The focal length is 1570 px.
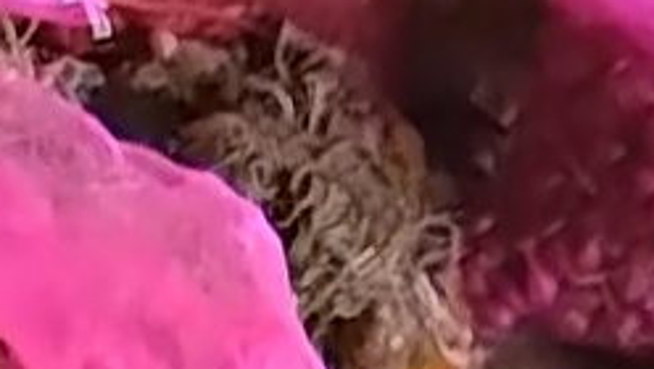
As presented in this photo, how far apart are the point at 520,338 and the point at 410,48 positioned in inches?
15.30

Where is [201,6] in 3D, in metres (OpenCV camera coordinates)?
(-0.116, -0.165, 1.459)

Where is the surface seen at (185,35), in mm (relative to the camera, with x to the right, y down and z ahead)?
(-131, -138, 1462)

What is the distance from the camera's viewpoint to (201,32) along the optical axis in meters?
1.46

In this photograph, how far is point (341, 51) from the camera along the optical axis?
4.716 feet

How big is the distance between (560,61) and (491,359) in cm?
30.4

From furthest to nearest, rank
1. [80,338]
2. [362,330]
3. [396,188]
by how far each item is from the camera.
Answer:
[396,188] → [362,330] → [80,338]

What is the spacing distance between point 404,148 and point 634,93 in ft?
0.76

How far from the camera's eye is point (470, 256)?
134.3 centimetres

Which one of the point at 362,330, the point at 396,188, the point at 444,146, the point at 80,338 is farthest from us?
the point at 444,146

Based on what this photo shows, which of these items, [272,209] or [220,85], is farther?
[220,85]

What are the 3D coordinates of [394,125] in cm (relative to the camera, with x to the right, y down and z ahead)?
(6.0, -5.3, 140.7)

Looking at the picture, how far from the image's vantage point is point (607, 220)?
1.29 m

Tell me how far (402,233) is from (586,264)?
0.522 ft

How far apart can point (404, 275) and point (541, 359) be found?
181 millimetres

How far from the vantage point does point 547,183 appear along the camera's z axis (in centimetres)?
132.9

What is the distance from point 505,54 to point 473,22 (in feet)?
0.15

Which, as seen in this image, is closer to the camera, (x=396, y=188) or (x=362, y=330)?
(x=362, y=330)

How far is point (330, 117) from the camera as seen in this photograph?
1399mm

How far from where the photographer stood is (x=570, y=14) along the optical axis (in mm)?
1406

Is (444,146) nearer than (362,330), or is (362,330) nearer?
(362,330)

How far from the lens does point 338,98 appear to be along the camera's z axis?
141.5 cm

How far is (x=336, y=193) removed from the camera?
1.24 m
